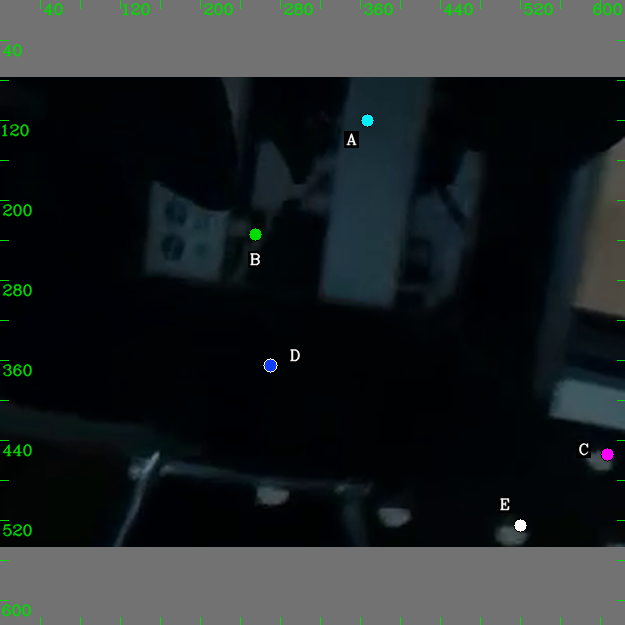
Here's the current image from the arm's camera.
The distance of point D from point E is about 0.09 meters.
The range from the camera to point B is 0.15 meters.
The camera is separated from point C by 0.20 meters.
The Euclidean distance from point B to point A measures 0.03 meters.
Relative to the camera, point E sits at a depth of 0.17 meters.
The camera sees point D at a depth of 0.13 meters.
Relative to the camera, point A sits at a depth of 0.14 meters.
